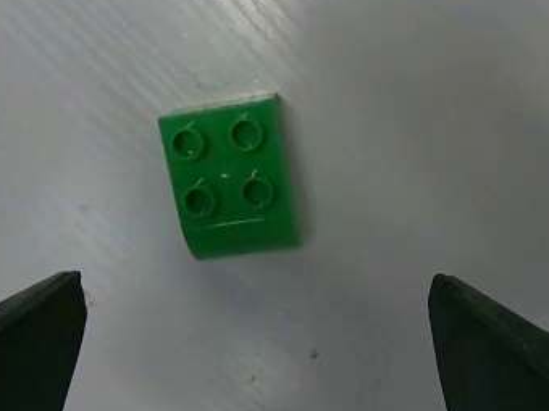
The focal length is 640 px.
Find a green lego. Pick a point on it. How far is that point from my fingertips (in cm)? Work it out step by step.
Where the fingertips would meet: pixel (254, 287), depth ≈ 14.9 cm
Green lego: pixel (223, 150), depth ≈ 17.1 cm
Ahead = object depth - fingertip depth = 17.1 - 14.9 = 2.2 cm
Right of the fingertips ≈ -0.9 cm
Down from the fingertips ≈ -3.4 cm
Total distance = √(ahead² + right² + down²) = √(2.2² + (-0.9)² + (-3.4)²) = 4.1 cm
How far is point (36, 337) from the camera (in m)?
0.12
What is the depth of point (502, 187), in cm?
18.7
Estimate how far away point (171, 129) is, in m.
0.17
